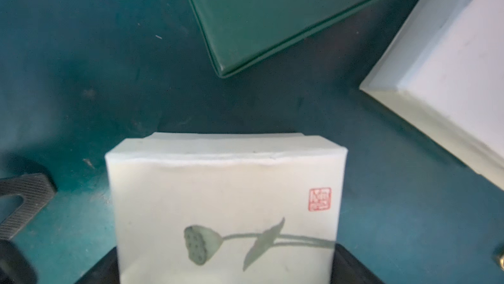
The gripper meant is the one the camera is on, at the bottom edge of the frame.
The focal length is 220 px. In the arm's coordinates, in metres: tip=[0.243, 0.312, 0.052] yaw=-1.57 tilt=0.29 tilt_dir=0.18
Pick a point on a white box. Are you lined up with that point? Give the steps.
White box: at (224, 230)
Going straight down, the gripper lands at: (222, 265)
Error right in the picture ≈ 0.001 m
Error up in the picture ≈ 0.022 m
Picture right, in the arm's axes = (cos(yaw), sin(yaw)) = (cos(-1.57), sin(-1.57)) = (0.001, -1.000)
Picture up, in the arm's axes = (-sin(yaw), cos(yaw)) = (1.000, 0.001)
Move = error right * picture right + error up * picture up = 0.001 * (0.001, -1.000) + 0.022 * (1.000, 0.001) = (0.022, -0.001) m
Goal = tip + move = (0.243, 0.312) + (0.022, -0.001) = (0.265, 0.311) m
Length of the move = sqrt(0.022^2 + (-0.001)^2) = 0.022 m
Lined up (within 0.02 m)? 0.022 >= 0.02, so no
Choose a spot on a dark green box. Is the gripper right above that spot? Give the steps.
Dark green box: at (280, 6)
Going straight down, the gripper lands at: (222, 265)
Error right in the picture ≈ 0.021 m
Error up in the picture ≈ 0.099 m
Picture right, in the arm's axes = (cos(yaw), sin(yaw)) = (cos(-1.57), sin(-1.57)) = (0.001, -1.000)
Picture up, in the arm's axes = (-sin(yaw), cos(yaw)) = (1.000, 0.001)
Move = error right * picture right + error up * picture up = 0.021 * (0.001, -1.000) + 0.099 * (1.000, 0.001) = (0.099, -0.021) m
Goal = tip + move = (0.243, 0.312) + (0.099, -0.021) = (0.342, 0.291) m
Length of the move = sqrt(0.099^2 + (-0.021)^2) = 0.101 m
Lined up (within 0.02 m)? 0.101 >= 0.02, so no
